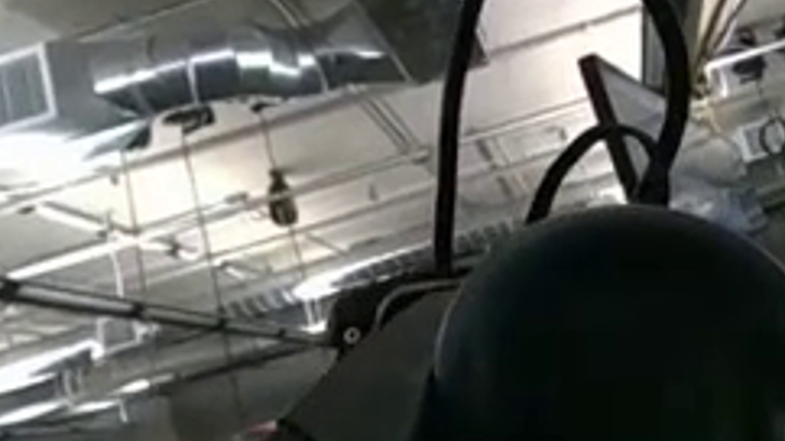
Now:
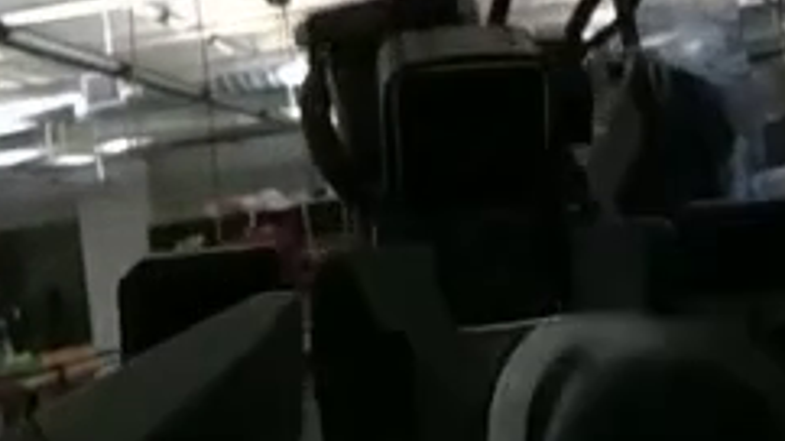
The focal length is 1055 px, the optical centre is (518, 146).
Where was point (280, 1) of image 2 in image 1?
[287, 220]
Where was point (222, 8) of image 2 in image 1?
[230, 234]
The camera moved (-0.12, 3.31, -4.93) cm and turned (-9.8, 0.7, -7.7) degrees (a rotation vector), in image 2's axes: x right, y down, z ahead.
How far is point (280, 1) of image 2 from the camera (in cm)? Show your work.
Same point in image 1: (287, 220)
Lens distortion: small
Corrected for the turn = (287, 220) rotated by (9.8, -0.7, 7.7) degrees = (277, 7)
Parallax in y = 7 - 1 = 6 px, too small to triangulate
Depth ≈ 548.0 cm
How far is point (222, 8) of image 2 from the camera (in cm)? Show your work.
Same point in image 1: (230, 234)
Lens distortion: small
Corrected for the turn = (230, 234) rotated by (9.8, -0.7, 7.7) degrees = (218, 13)
Parallax in y = 13 - 8 = 5 px, too small to triangulate
Depth ≈ 543.2 cm
